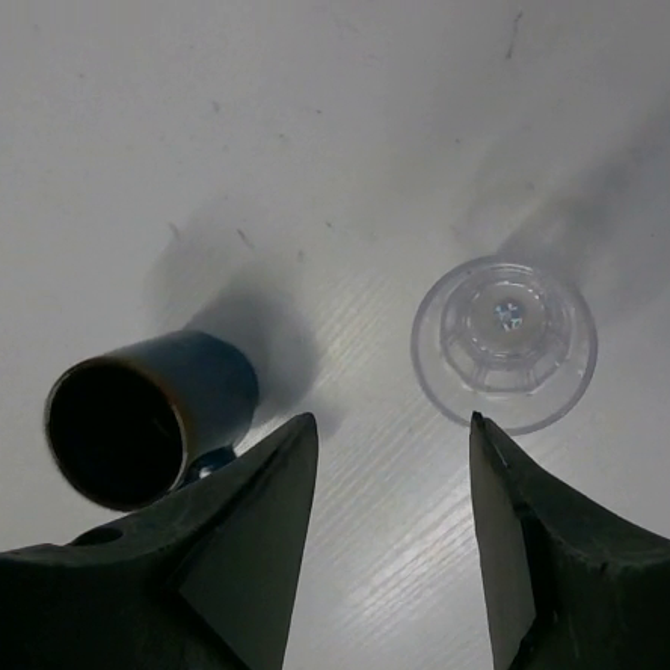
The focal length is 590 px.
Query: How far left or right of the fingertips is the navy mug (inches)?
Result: 4.8 inches to the left.
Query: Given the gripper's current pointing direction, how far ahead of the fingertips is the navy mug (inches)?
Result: About 3.0 inches.
